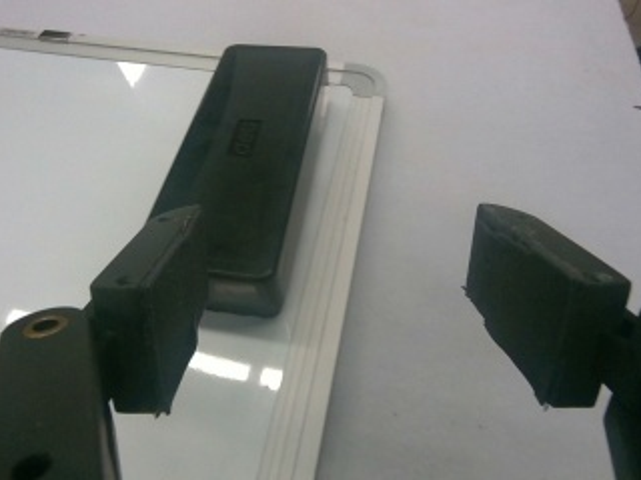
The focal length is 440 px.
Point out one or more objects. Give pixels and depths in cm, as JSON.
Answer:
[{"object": "eraser", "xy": [255, 151], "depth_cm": 17.0}]

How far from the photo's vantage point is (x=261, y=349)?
0.157 meters

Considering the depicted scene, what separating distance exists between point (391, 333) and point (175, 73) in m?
0.187

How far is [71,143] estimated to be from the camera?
21.4 centimetres

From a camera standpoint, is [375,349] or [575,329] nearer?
[575,329]

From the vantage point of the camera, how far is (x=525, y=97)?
0.247 m

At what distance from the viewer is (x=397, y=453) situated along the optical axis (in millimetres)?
140

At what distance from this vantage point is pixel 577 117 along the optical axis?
0.238 metres

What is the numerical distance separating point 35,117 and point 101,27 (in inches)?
3.63

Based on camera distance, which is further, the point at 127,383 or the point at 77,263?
the point at 77,263

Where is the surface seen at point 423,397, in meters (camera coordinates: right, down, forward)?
(0.036, 0.054, 0.151)

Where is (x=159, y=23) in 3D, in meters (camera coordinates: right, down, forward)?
(-0.106, -0.143, 0.282)

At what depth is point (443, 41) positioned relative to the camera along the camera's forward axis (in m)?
0.276

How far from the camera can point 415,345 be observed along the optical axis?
0.161 meters

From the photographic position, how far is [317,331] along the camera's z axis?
159mm

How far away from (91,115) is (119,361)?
199mm
